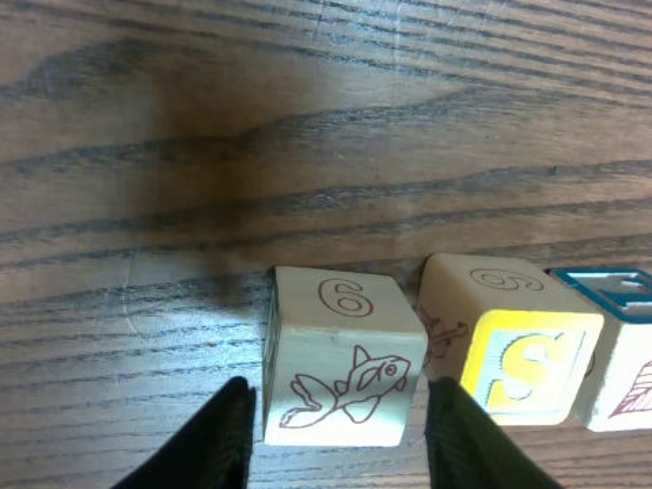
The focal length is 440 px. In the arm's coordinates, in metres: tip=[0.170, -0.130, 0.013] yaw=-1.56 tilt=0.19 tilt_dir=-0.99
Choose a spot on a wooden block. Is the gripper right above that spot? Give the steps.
Wooden block: at (348, 340)
Where the gripper would land: (331, 401)
Offset right in the image ≈ 0.002 m
Offset up in the image ≈ 0.019 m
Image right, in the arm's axes = (cos(yaw), sin(yaw)) = (cos(-1.56), sin(-1.56)) = (0.011, -1.000)
Image up, in the arm's axes = (-sin(yaw), cos(yaw)) = (1.000, 0.011)
Move = offset right × image right + offset up × image up = 0.002 × (0.011, -1.000) + 0.019 × (1.000, 0.011) = (0.019, -0.002) m
Goal = tip + move = (0.170, -0.130) + (0.019, -0.002) = (0.189, -0.132) m
Length of the move = √(0.019² + (-0.002)²) = 0.019 m
Lined up (within 0.02 m)? 0.019 < 0.02, so yes
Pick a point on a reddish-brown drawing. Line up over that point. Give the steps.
Reddish-brown drawing: at (378, 374)
Where the gripper would land: (331, 401)
Offset right in the image ≈ 0.009 m
Offset up in the image ≈ 0.011 m
Image right, in the arm's axes = (cos(yaw), sin(yaw)) = (cos(-1.56), sin(-1.56)) = (0.011, -1.000)
Image up, in the arm's axes = (-sin(yaw), cos(yaw)) = (1.000, 0.011)
Move = offset right × image right + offset up × image up = 0.009 × (0.011, -1.000) + 0.011 × (1.000, 0.011) = (0.011, -0.009) m
Goal = tip + move = (0.170, -0.130) + (0.011, -0.009) = (0.181, -0.139) m
Length of the move = √(0.011² + (-0.009)²) = 0.014 m
Lined up before moving (within 0.02 m)? 0.014 < 0.02, so yes
